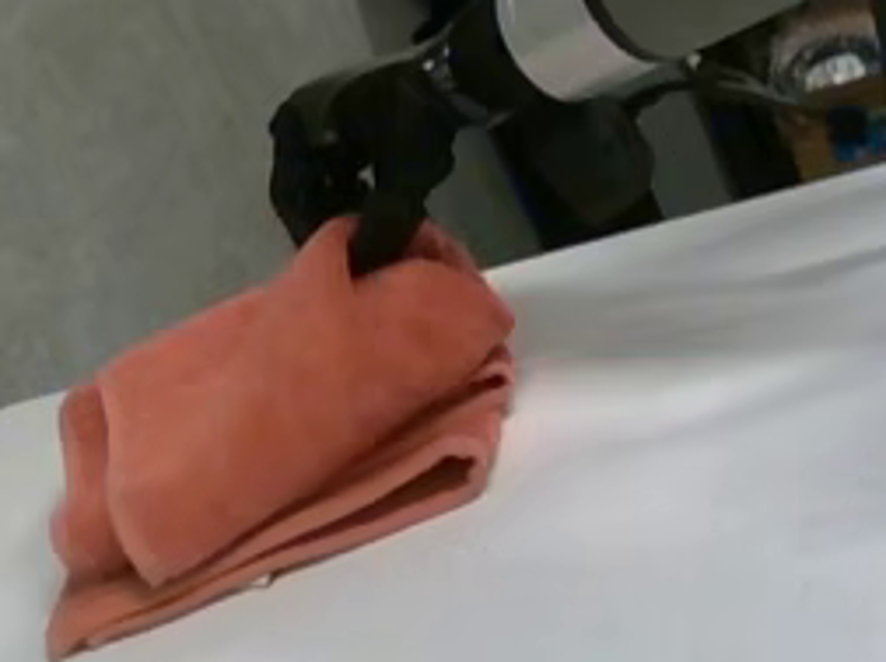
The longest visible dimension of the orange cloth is 0.21 meters.
